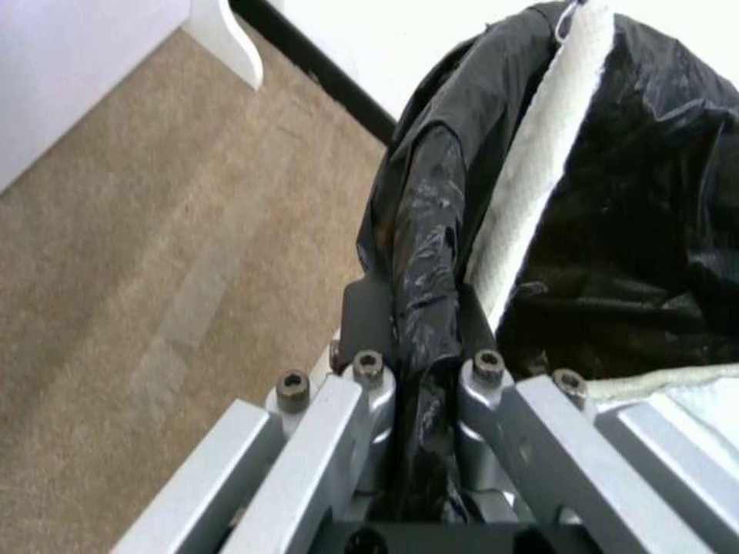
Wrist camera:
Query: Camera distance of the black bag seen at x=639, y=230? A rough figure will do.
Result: 8 inches.
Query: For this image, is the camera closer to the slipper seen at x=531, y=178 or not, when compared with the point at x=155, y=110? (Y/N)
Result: Y.
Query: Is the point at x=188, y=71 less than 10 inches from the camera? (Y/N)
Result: N.
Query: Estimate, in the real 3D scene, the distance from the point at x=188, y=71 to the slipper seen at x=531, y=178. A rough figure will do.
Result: 24 inches.
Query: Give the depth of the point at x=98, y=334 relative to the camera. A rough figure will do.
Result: 16 inches.
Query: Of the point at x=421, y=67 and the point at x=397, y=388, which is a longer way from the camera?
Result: The point at x=421, y=67.
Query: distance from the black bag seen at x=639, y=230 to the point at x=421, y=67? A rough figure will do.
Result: 22 inches.
